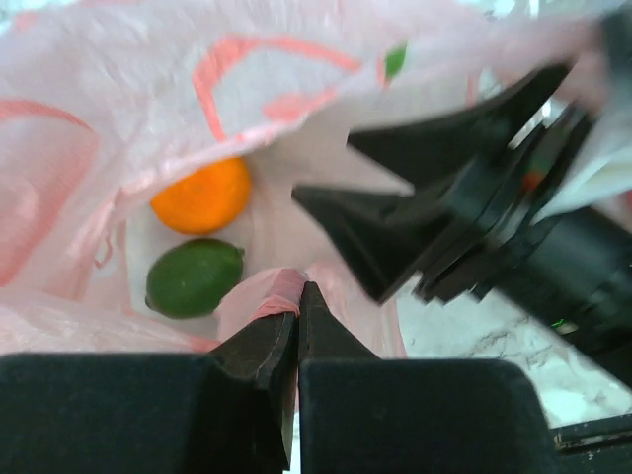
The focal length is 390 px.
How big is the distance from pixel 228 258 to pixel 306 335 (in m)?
0.243

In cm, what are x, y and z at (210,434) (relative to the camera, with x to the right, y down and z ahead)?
(-1.1, 2.0, 3.9)

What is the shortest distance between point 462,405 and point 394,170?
0.219 metres

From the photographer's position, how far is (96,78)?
33.1 centimetres

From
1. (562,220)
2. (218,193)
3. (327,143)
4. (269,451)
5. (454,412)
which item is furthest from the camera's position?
(327,143)

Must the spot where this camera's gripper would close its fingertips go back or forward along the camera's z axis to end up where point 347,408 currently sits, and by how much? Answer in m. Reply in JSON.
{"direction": "back", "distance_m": 0.119}

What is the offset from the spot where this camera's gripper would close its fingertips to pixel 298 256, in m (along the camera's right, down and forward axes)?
(-0.012, -0.005, 0.212)

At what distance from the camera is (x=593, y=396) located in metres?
0.358

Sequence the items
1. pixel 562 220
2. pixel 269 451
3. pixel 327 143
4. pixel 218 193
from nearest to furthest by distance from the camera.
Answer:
pixel 269 451, pixel 562 220, pixel 218 193, pixel 327 143

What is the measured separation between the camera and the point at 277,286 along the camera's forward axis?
0.132 m

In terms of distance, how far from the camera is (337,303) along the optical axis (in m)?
0.358

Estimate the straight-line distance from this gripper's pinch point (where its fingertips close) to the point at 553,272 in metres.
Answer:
0.100

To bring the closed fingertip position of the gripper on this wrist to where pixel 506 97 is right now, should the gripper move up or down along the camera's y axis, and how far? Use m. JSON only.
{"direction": "up", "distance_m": 0.082}

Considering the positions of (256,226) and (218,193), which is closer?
(218,193)

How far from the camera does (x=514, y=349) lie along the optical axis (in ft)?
1.178

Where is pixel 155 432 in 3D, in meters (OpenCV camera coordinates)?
(-0.012, 0.014, 0.029)

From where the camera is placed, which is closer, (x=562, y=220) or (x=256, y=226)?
(x=562, y=220)

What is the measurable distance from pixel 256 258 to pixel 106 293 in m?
0.151

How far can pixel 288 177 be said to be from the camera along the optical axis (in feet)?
1.169

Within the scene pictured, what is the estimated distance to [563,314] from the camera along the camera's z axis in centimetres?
15.8

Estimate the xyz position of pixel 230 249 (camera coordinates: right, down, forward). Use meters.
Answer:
(-0.075, 0.006, 0.330)

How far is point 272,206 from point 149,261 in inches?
5.21

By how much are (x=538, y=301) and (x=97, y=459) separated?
17.2cm

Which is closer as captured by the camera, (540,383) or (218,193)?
(218,193)

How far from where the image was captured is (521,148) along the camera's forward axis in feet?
0.468

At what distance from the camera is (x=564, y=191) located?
0.438 feet
